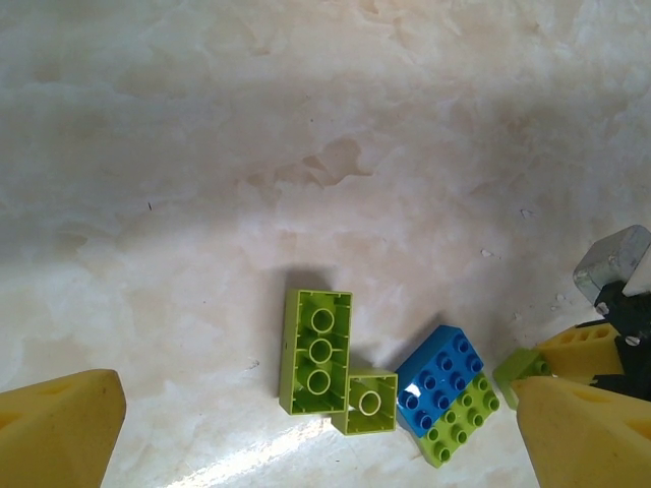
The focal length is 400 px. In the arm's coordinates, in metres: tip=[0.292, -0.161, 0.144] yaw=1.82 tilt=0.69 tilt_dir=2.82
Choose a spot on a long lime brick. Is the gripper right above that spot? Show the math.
Long lime brick: at (316, 351)
Spot straight below the gripper: (221, 336)
Gap right in the picture ≈ 0.050 m
Gap up in the picture ≈ -0.007 m
Picture right, in the arm's axes = (cos(yaw), sin(yaw)) = (cos(1.82), sin(1.82)) = (-0.247, 0.969)
Picture up, in the arm's axes = (-sin(yaw), cos(yaw)) = (-0.969, -0.247)
Move = gap right × picture right + gap up × picture up = 0.050 × (-0.247, 0.969) + (-0.007) × (-0.969, -0.247) = (-0.006, 0.050) m
Goal = tip + move = (0.292, -0.161) + (-0.006, 0.050) = (0.286, -0.111) m
Length of the move = √((-0.006)² + 0.050²) = 0.050 m
Lined up (within 0.02 m)? 0.050 ≥ 0.02, so no
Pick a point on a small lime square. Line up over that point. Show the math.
Small lime square: at (366, 403)
Spot straight below the gripper: (221, 336)
Gap right in the picture ≈ 0.079 m
Gap up in the picture ≈ -0.038 m
Picture right, in the arm's axes = (cos(yaw), sin(yaw)) = (cos(1.82), sin(1.82)) = (-0.247, 0.969)
Picture up, in the arm's axes = (-sin(yaw), cos(yaw)) = (-0.969, -0.247)
Move = gap right × picture right + gap up × picture up = 0.079 × (-0.247, 0.969) + (-0.038) × (-0.969, -0.247) = (0.017, 0.086) m
Goal = tip + move = (0.292, -0.161) + (0.017, 0.086) = (0.309, -0.075) m
Length of the move = √(0.017² + 0.086²) = 0.088 m
Lined up already (within 0.02 m)? 0.088 ≥ 0.02, so no
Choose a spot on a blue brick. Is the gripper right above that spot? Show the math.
Blue brick: at (440, 378)
Spot straight below the gripper: (221, 336)
Gap right in the picture ≈ 0.128 m
Gap up in the picture ≈ -0.027 m
Picture right, in the arm's axes = (cos(yaw), sin(yaw)) = (cos(1.82), sin(1.82)) = (-0.247, 0.969)
Picture up, in the arm's axes = (-sin(yaw), cos(yaw)) = (-0.969, -0.247)
Move = gap right × picture right + gap up × picture up = 0.128 × (-0.247, 0.969) + (-0.027) × (-0.969, -0.247) = (-0.005, 0.131) m
Goal = tip + move = (0.292, -0.161) + (-0.005, 0.131) = (0.287, -0.030) m
Length of the move = √((-0.005)² + 0.131²) = 0.131 m
Lined up (within 0.02 m)? 0.131 ≥ 0.02, so no
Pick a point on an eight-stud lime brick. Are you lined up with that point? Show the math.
Eight-stud lime brick: at (460, 419)
Spot straight below the gripper: (221, 336)
Gap right in the picture ≈ 0.150 m
Gap up in the picture ≈ -0.056 m
Picture right, in the arm's axes = (cos(yaw), sin(yaw)) = (cos(1.82), sin(1.82)) = (-0.247, 0.969)
Picture up, in the arm's axes = (-sin(yaw), cos(yaw)) = (-0.969, -0.247)
Move = gap right × picture right + gap up × picture up = 0.150 × (-0.247, 0.969) + (-0.056) × (-0.969, -0.247) = (0.017, 0.159) m
Goal = tip + move = (0.292, -0.161) + (0.017, 0.159) = (0.309, -0.002) m
Length of the move = √(0.017² + 0.159²) = 0.160 m
Lined up (within 0.02 m)? 0.160 ≥ 0.02, so no
